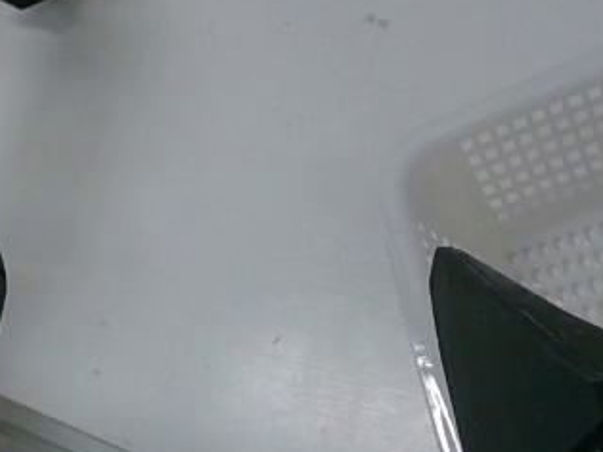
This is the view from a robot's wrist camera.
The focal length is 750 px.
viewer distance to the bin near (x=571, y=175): 18.1 inches
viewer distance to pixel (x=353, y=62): 24.2 inches
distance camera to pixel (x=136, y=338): 23.5 inches
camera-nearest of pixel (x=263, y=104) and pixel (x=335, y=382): Pixel (x=335, y=382)
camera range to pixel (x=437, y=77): 22.6 inches
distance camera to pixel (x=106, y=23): 30.9 inches
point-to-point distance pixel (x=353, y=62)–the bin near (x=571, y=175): 8.7 inches
